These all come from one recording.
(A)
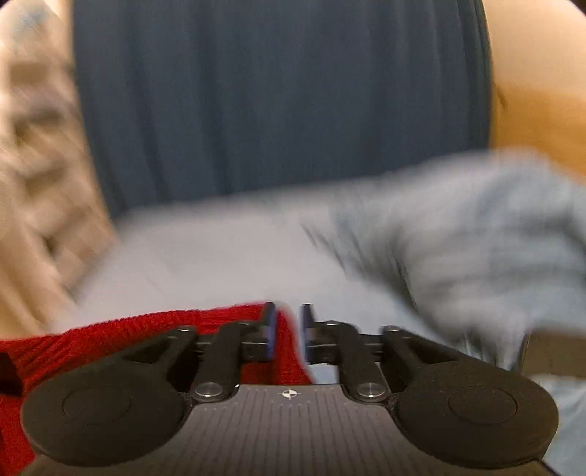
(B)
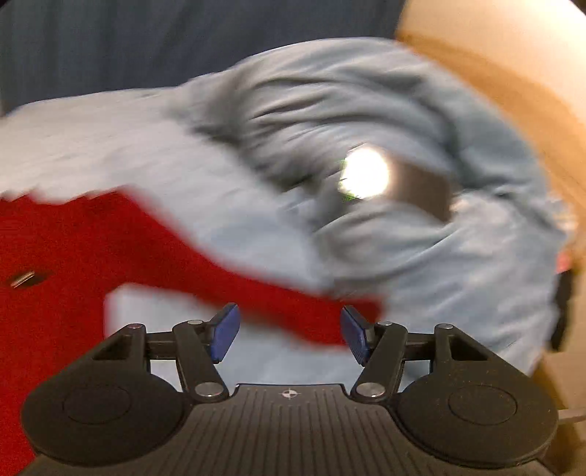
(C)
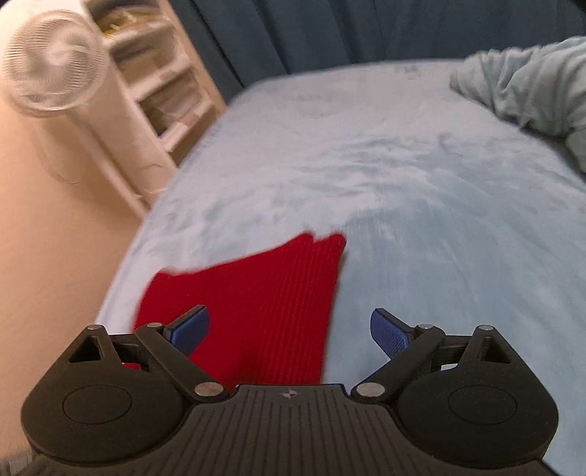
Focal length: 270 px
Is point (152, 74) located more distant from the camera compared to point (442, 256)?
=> yes
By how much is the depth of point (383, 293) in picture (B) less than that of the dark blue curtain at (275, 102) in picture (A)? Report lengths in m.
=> 0.703
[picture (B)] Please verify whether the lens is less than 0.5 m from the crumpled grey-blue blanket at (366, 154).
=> yes
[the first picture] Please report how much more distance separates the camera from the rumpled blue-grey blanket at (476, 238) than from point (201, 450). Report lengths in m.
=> 0.347
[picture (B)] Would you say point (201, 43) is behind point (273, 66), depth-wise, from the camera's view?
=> yes
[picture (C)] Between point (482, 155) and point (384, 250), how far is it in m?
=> 0.303
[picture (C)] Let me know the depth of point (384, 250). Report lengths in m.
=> 0.353
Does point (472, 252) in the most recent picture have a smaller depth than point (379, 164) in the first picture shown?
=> yes
